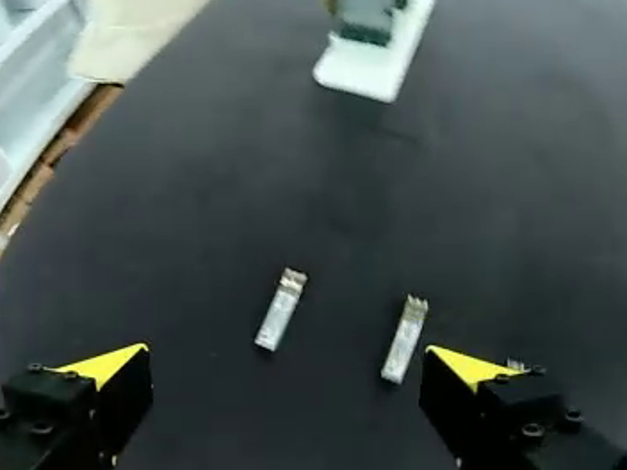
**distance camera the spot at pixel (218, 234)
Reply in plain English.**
28.1 cm.

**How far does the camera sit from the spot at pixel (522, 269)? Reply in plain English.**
I'd say 25.0 cm.

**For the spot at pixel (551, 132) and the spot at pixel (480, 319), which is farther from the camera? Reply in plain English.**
The spot at pixel (551, 132), by depth.

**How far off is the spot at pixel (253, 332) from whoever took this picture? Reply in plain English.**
Its depth is about 24.6 cm.

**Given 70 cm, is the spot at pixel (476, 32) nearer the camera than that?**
Yep

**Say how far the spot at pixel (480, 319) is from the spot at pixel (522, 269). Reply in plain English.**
Best guess: 5.4 cm.

